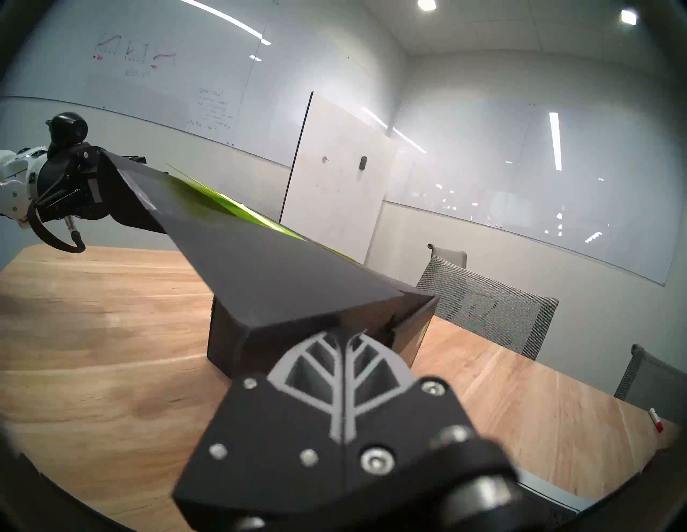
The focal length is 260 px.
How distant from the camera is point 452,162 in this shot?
2.547 m

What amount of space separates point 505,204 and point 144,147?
9.312 ft

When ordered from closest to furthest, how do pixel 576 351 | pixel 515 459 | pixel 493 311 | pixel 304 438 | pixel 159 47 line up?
pixel 304 438 → pixel 515 459 → pixel 493 311 → pixel 159 47 → pixel 576 351

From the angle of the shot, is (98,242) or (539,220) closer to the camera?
(98,242)

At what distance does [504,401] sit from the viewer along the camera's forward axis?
1.358 feet

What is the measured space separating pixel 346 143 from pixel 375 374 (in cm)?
242.5

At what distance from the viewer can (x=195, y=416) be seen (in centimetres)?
23.9

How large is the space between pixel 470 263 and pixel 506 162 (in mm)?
985

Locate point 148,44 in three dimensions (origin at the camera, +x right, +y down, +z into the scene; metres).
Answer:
(-1.197, -1.340, 1.256)

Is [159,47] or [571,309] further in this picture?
[571,309]

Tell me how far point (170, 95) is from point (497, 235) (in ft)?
9.090

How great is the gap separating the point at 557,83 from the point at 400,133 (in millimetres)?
1680

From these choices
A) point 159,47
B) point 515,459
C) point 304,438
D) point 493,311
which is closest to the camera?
point 304,438

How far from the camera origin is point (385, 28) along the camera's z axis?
246.9 centimetres

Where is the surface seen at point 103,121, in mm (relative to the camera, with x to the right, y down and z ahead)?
(-1423, -830, 1267)

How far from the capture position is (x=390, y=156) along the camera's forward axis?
2.708 m

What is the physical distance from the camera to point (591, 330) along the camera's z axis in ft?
5.448

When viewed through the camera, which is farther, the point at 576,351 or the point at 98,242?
the point at 576,351

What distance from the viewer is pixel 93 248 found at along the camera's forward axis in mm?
549

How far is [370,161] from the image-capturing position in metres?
2.540

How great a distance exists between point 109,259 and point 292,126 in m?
2.004

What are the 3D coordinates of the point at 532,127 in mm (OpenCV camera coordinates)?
(1714, -1166, 2033)

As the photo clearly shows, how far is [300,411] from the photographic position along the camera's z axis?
0.065 m
